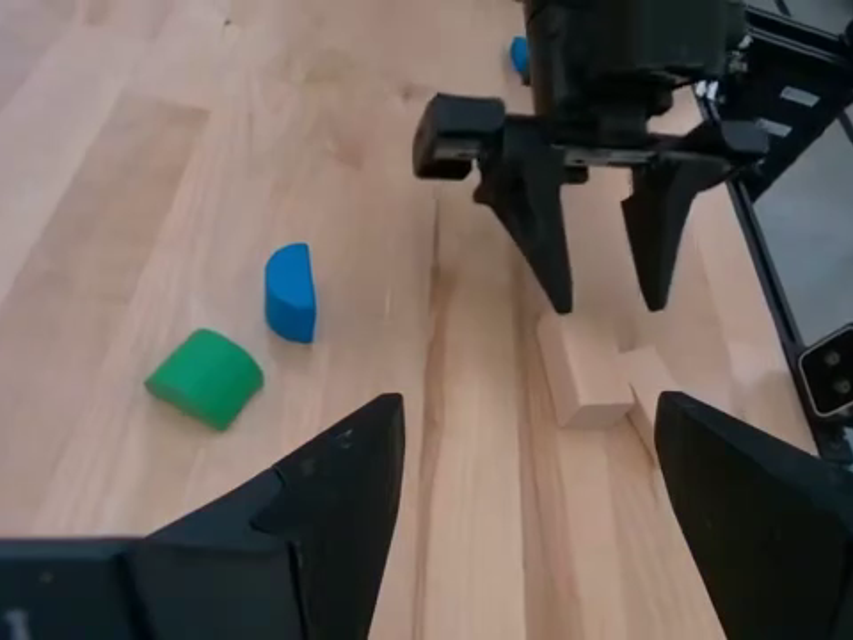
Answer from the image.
**Question:** Measure the sideways offset of the plain tan block at (x=594, y=400) from the jaws.
**Answer:** 0.046 m right

**Question:** The blue block at (x=288, y=285) right of the gripper?
**Answer:** no

**Question:** What forward advance puts the fingertips level with the plain tan block at (x=594, y=400)?
**Answer:** 0.146 m

